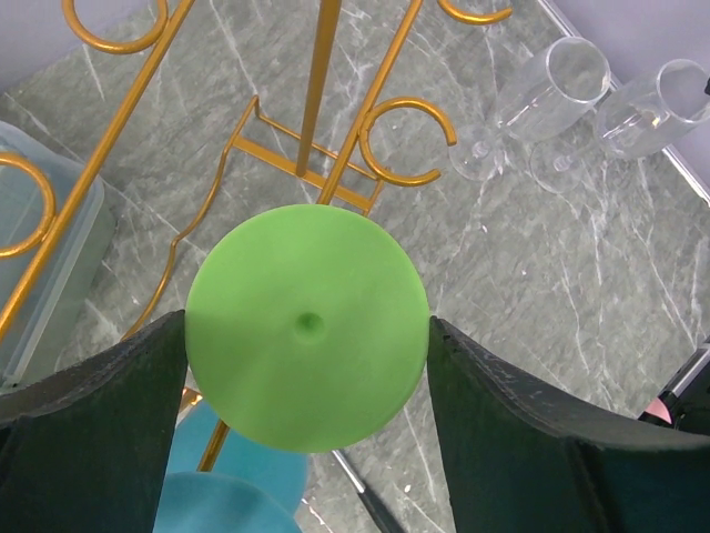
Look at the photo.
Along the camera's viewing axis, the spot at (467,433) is 4.1 inches out.
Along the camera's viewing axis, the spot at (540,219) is 22.4 inches out.
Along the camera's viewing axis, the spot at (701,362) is 23.1 inches out.
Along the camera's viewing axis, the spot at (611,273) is 22.9 inches out.
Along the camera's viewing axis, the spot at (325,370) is 5.5 inches out.
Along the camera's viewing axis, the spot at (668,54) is 23.5 inches out.
